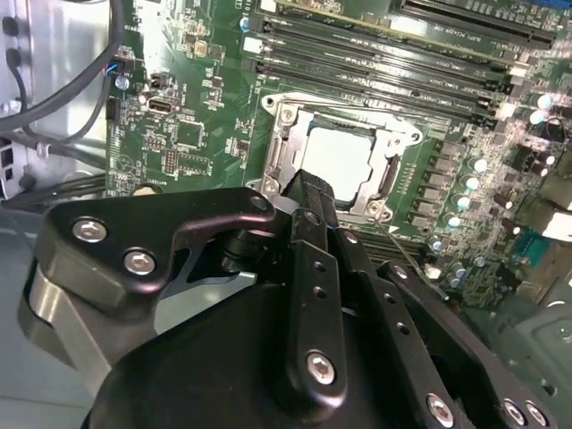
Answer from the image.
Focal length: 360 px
In camera coordinates, pixel x=493, y=340 has a depth of 24.3 cm.
Pixel x=60, y=298 appears at a camera distance of 7.0 cm.
Between pixel x=569, y=346 and pixel x=431, y=231, the one closer to the camera is pixel x=569, y=346.
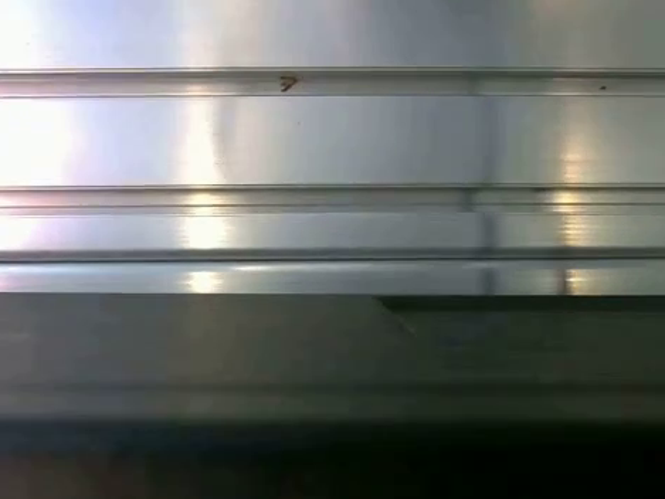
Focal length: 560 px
In camera coordinates, pixel x=396, y=94 has a depth of 20.4 cm.
Pixel x=375, y=43 appears at a camera distance of 20.3 cm.
